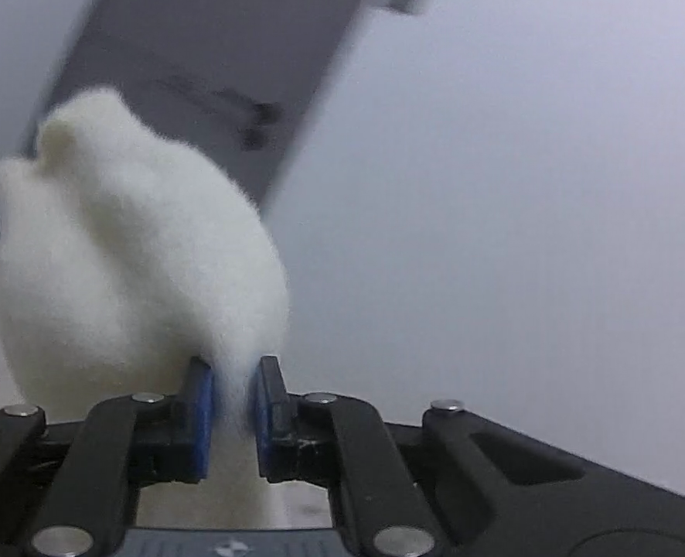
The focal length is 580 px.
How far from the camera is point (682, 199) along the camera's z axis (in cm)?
97.8

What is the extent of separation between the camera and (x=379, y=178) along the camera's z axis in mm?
1280

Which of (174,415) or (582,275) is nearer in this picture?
(174,415)

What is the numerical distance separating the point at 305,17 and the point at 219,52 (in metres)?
0.28

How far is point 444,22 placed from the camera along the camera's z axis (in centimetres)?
121.1

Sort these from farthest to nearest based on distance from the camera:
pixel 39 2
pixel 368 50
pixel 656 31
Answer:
pixel 39 2 > pixel 368 50 > pixel 656 31

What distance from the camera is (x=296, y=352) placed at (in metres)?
1.35

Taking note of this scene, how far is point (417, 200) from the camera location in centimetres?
123.6

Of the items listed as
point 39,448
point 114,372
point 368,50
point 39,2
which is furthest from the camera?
point 39,2

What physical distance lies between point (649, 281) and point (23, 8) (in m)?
1.92

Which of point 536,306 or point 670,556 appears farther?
point 536,306

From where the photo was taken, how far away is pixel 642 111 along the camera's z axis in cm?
101.5

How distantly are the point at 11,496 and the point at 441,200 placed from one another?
1.19 metres

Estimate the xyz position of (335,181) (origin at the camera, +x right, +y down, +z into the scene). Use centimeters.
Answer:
(-1.5, -22.3, 133.1)

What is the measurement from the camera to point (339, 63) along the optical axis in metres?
1.33

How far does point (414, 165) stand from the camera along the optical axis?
1241 mm

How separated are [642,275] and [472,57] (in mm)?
578

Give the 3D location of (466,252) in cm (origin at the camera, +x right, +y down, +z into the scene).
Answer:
(25.8, -5.1, 118.5)

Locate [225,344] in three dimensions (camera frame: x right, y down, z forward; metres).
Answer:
(-0.027, 0.015, 0.132)

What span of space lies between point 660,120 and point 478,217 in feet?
1.44

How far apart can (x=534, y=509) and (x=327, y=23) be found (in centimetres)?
143.9

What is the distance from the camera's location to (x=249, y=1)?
1463 millimetres
